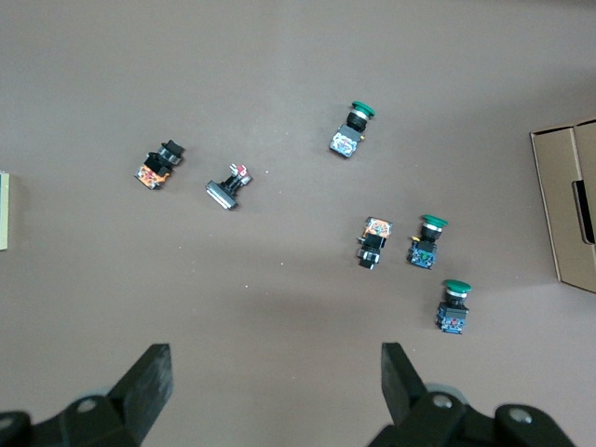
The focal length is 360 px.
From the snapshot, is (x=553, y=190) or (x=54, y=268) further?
(x=54, y=268)

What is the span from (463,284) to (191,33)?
564mm

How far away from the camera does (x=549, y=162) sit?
524mm

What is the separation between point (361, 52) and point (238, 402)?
0.591 metres

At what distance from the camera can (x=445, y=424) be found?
9.5cm

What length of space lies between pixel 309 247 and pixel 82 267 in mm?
366

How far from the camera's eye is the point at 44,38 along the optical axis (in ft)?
1.771

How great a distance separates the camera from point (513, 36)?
53.7 centimetres

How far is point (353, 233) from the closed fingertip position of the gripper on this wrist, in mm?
416

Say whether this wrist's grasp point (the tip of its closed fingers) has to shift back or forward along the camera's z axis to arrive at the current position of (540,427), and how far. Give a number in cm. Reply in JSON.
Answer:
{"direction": "back", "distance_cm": 7.3}

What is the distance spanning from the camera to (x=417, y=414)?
0.100 metres

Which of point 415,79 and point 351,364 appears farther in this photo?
point 351,364

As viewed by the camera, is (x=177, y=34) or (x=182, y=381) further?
(x=182, y=381)

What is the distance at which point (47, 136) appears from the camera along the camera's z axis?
554 mm

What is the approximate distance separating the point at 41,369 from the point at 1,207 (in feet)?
0.892

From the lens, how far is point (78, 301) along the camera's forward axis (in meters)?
0.580

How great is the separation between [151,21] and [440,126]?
46.5 cm

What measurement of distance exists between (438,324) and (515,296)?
0.438ft

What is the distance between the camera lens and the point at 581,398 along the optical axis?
1.936 feet

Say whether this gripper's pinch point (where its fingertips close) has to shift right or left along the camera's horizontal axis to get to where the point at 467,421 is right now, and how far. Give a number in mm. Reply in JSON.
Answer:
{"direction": "right", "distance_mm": 58}

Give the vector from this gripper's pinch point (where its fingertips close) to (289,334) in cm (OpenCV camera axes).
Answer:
(-0.7, 11.8, 41.9)

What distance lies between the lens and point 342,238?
0.567m

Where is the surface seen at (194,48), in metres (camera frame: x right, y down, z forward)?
(-0.160, -0.266, 0.541)

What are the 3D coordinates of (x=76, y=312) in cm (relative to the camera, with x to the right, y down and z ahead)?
(-36.4, 14.3, 58.2)

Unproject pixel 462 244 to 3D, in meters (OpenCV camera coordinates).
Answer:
(0.256, 0.031, 0.567)
